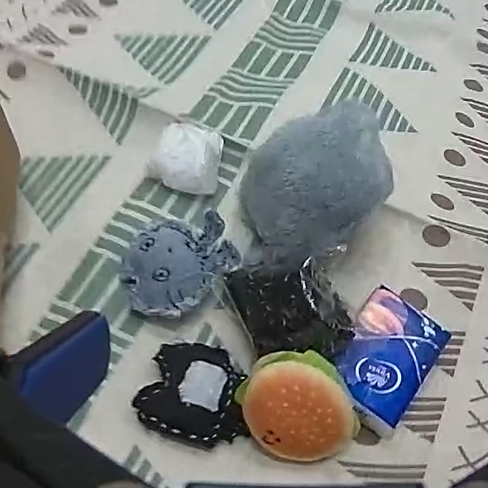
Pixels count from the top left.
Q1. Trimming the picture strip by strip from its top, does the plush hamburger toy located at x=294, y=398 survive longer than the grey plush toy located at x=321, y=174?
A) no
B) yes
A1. B

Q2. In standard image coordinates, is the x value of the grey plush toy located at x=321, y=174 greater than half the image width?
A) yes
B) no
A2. A

